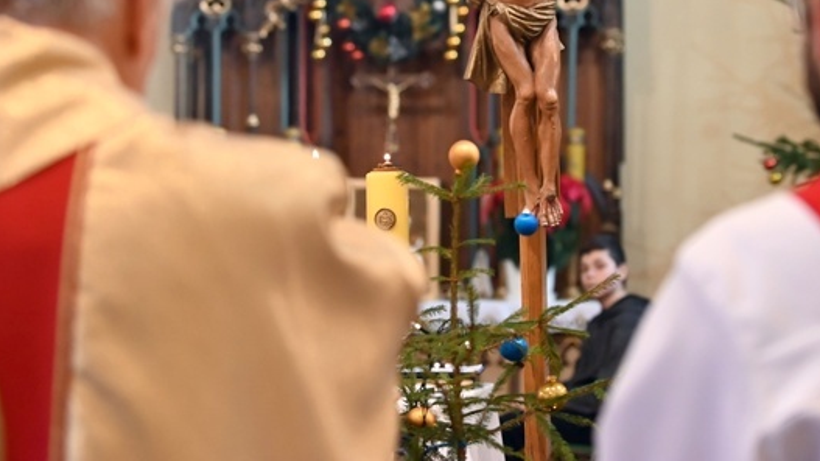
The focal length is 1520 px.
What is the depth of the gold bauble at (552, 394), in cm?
318.4
